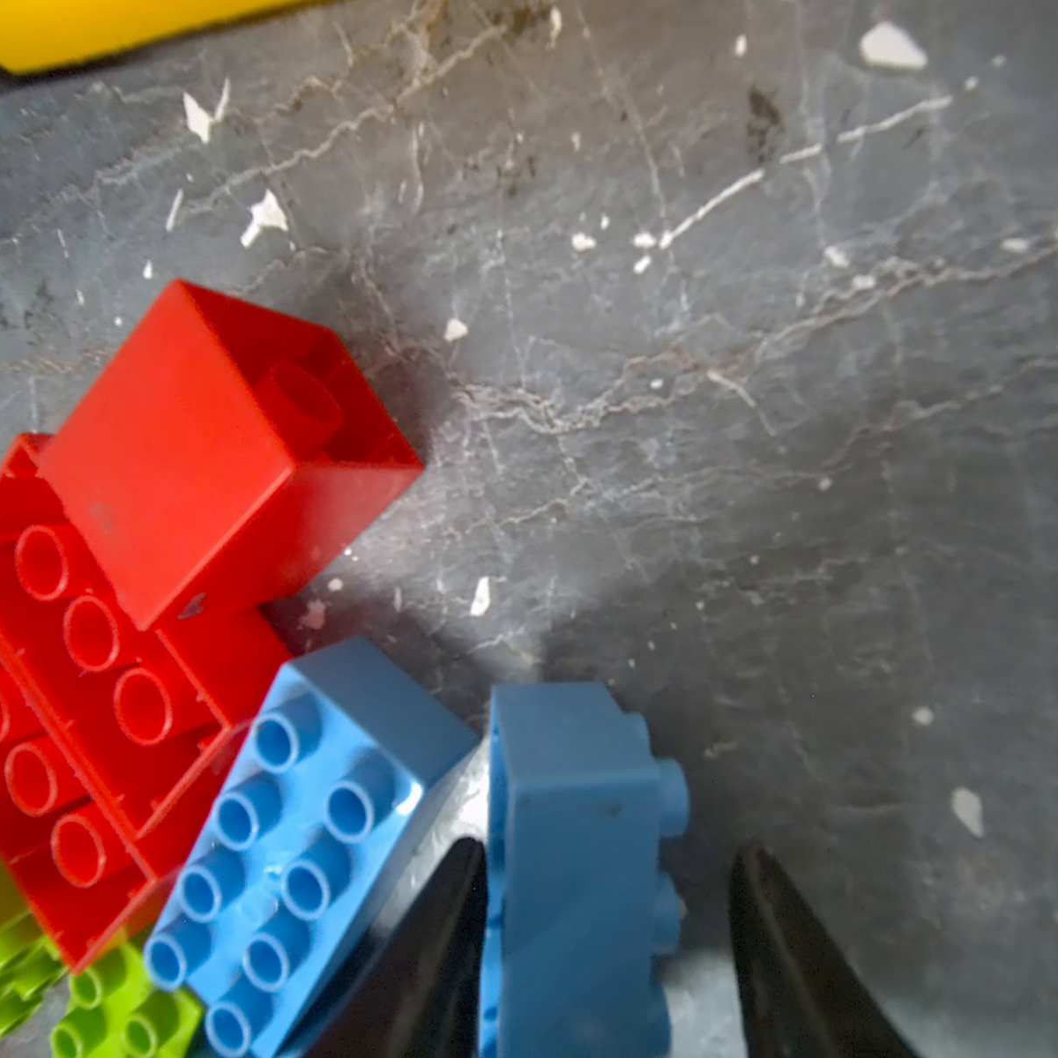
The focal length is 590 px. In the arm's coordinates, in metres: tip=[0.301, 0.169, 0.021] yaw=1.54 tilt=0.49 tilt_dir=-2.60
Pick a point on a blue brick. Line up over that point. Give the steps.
Blue brick: pixel (570, 761)
Spot straight below the gripper: (605, 868)
Error right in the picture: about -0.001 m
Error up in the picture: about 0.023 m
Picture right, in the arm's axes = (cos(yaw), sin(yaw)) = (cos(1.54), sin(1.54)) = (0.031, 1.000)
Picture up, in the arm's axes = (-sin(yaw), cos(yaw)) = (-1.000, 0.031)
Move = error right * picture right + error up * picture up = -0.001 * (0.031, 1.000) + 0.023 * (-1.000, 0.031) = (-0.023, 0.000) m
New position = tip + move = (0.301, 0.169) + (-0.023, 0.000) = (0.278, 0.169) m
Distance to move = sqrt((-0.023)^2 + 0.000^2) = 0.023 m
Lined up to begin with (within 0.02 m)? 0.023 >= 0.02, so no
